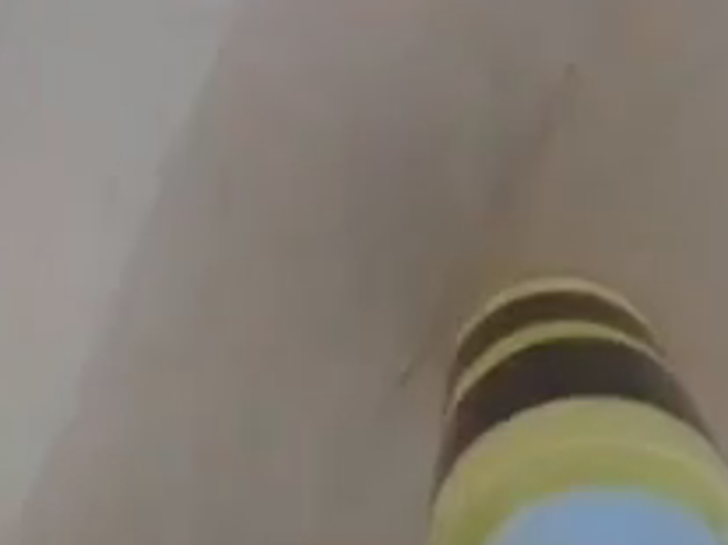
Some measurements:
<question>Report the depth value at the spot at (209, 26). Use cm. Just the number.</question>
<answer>17.4</answer>
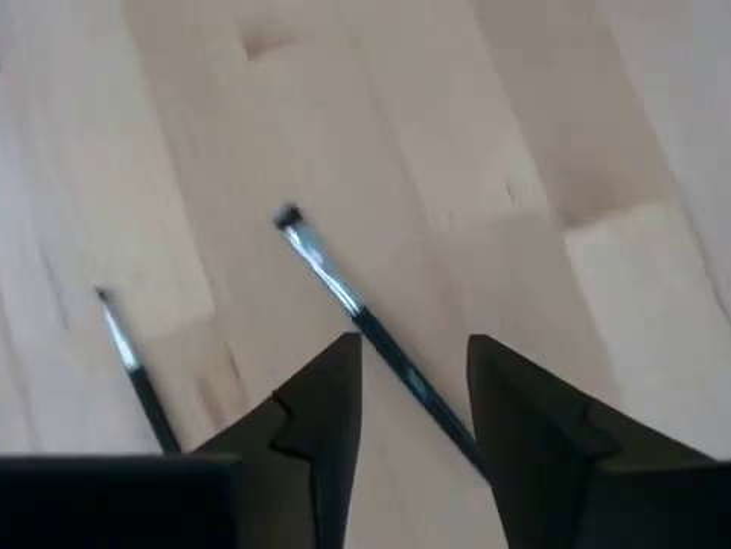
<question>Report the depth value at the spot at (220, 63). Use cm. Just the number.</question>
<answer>21.2</answer>
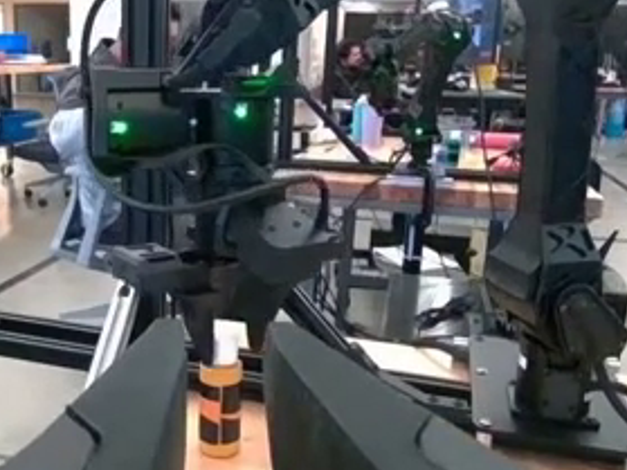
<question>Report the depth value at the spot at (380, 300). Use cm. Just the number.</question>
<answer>323.1</answer>
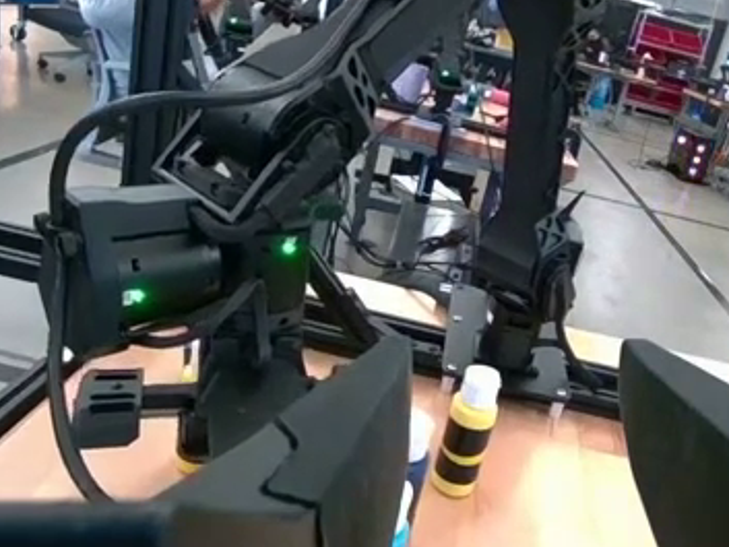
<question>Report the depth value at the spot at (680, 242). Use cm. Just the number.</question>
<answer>417.4</answer>
